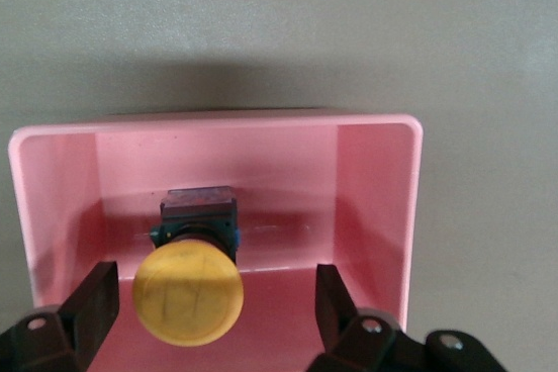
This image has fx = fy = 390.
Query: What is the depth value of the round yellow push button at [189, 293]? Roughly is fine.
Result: Somewhere near 131 mm.
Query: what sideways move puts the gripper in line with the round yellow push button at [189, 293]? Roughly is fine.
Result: Should be 9 mm to the left.
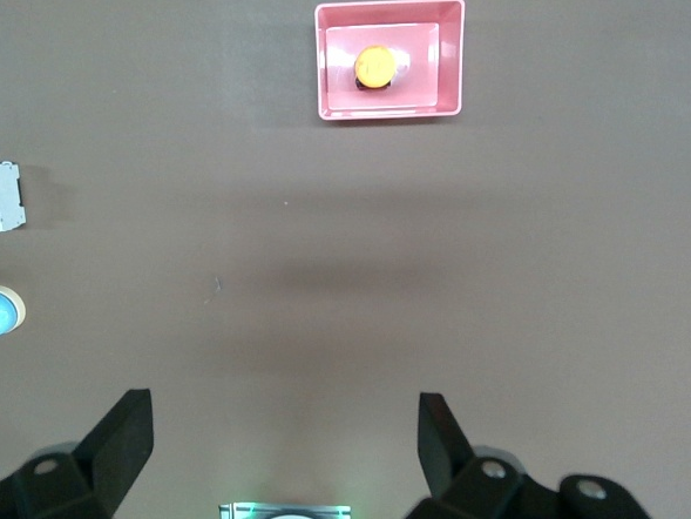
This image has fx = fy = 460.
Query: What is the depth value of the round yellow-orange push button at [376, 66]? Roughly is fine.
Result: Somewhere near 434 mm.
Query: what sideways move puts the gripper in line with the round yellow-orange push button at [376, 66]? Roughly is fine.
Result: Should be 67 mm to the right.
